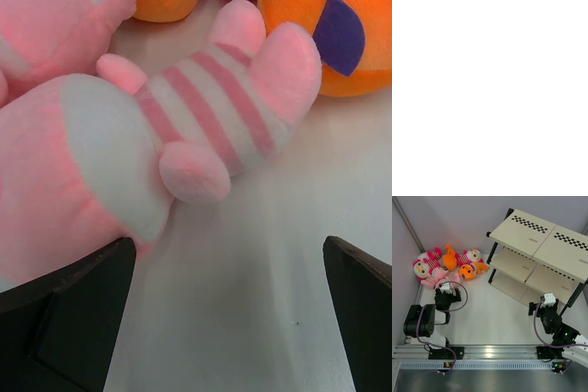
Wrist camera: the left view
Query: Do I correct left or right to get aligned with the pink doll near (205,102)?
Result: Left
Query: Tell me how much farther the gripper must advance to line up with the orange shark near (390,43).
Result: Around 9.9 cm
Query: Sideways move to line up with the orange shark near (390,43), please.
Result: Right: 8.7 cm
Query: How much further along its pointing direction must the tool tip go to reach the level of the pink doll near (205,102)?
Result: Around 5.7 cm
